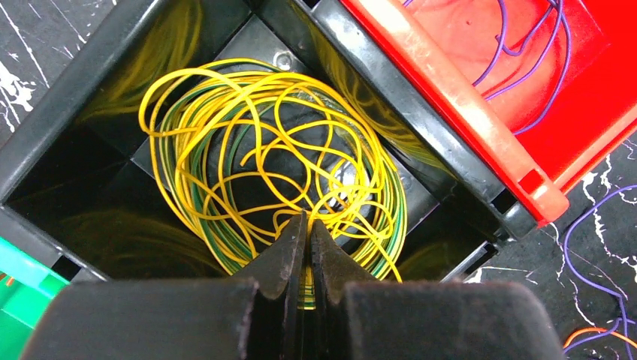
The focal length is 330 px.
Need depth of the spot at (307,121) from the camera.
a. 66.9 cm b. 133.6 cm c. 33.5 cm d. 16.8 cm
d
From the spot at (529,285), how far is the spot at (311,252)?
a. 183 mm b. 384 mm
a
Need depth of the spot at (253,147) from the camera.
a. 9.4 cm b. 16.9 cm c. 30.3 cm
b
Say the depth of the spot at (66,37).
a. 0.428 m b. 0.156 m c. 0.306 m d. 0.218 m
b
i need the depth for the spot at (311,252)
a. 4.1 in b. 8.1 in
a
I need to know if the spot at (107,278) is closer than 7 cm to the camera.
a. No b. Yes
a
